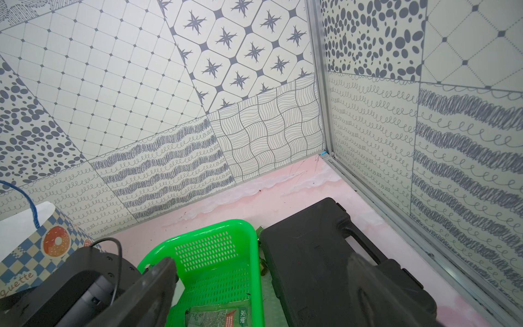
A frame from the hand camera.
Question: What distance along the pointing axis separates the jaws from the black plastic case seen at (307, 250)?
a) 6.7in
b) 15.1in
c) 4.4in
d) 10.1in
Answer: a

Question: Tell me the sideways distance I'd have to cover to line up with the basket seen at (215, 254).
a) 4.1in to the left
b) 4.1in to the right
Answer: a

Question: How far away along the pointing direction is the basket seen at (215, 254) from the gripper fingertips?
a) 30.7in
b) 4.8in
c) 8.9in
d) 16.5in
Answer: c

Question: In the photo, does the black plastic case seen at (307, 250) appear to the left of the hand?
a) No
b) Yes
Answer: a

